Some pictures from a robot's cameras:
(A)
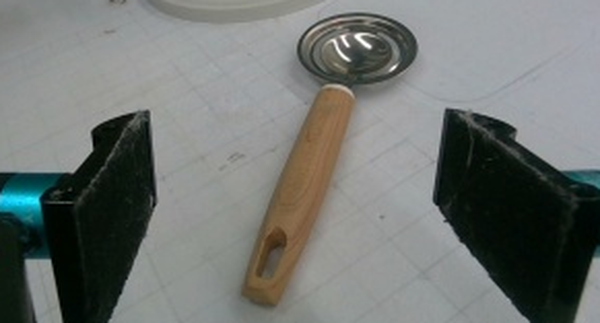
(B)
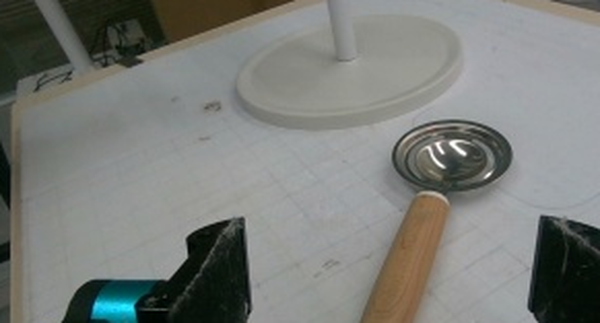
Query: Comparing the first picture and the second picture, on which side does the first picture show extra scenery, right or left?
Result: Right.
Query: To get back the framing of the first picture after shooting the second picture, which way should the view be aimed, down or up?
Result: Down.
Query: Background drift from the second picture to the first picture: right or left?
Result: Left.
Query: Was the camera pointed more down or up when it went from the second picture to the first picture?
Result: Down.
